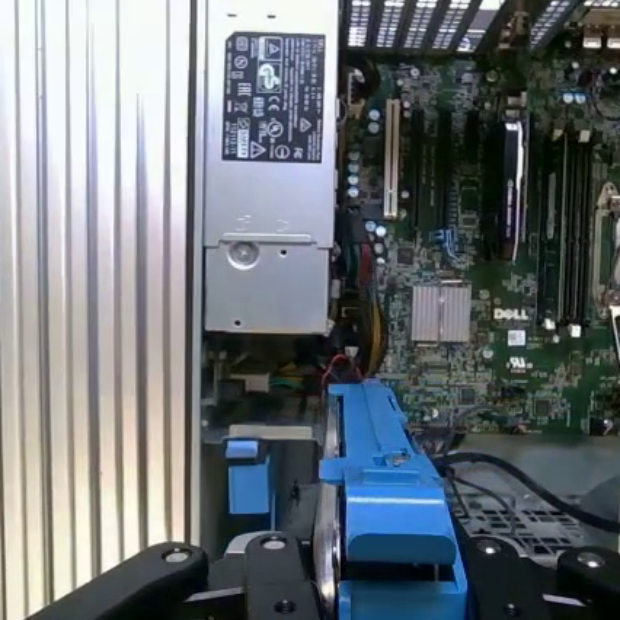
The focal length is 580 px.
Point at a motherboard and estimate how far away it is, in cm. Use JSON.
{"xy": [575, 297], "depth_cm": 44.2}
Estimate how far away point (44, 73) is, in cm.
46.1
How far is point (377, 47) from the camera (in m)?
0.43
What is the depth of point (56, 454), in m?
0.47
